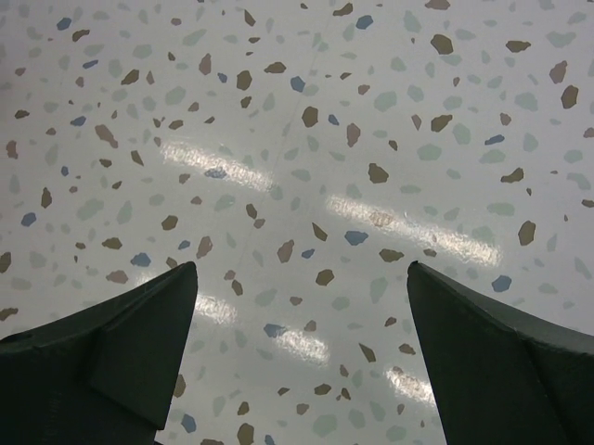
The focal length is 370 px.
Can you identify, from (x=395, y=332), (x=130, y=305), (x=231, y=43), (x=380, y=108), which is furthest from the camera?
(x=231, y=43)

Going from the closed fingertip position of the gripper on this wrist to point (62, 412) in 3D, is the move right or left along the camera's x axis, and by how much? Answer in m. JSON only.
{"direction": "left", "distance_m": 0.044}

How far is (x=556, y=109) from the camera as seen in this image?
0.297 metres

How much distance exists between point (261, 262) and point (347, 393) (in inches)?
5.02

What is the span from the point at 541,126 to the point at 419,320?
9.88 inches

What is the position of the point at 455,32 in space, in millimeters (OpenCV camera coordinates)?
(131, -169, 313)

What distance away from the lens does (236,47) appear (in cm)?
33.4

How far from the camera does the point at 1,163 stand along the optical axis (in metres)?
0.349

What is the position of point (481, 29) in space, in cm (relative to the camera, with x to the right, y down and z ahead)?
(15.2, -17.2, 31.1)

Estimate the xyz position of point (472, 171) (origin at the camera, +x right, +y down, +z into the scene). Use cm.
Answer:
(13.9, -4.7, 30.0)

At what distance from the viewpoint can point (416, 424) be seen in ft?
0.934

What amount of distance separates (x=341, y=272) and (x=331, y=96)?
15.3 centimetres

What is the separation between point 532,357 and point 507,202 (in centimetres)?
26.0

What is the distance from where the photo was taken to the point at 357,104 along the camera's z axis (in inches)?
12.45

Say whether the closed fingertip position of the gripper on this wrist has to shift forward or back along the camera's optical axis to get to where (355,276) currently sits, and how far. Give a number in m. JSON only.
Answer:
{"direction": "forward", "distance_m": 0.152}

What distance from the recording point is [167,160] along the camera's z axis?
331 mm

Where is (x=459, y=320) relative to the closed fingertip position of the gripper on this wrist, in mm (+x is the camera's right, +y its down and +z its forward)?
(44, 7, -50)

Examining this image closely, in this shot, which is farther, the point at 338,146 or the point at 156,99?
the point at 156,99

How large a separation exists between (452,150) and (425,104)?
46mm

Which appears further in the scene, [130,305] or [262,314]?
[262,314]

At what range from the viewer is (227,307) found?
31.1cm

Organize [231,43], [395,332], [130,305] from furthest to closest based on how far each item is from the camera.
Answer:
[231,43] > [395,332] > [130,305]

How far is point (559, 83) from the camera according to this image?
299mm

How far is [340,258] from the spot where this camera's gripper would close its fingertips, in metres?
0.159

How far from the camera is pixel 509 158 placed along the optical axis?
0.298 meters

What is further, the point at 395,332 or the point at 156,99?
the point at 156,99

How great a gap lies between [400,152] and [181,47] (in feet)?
0.741
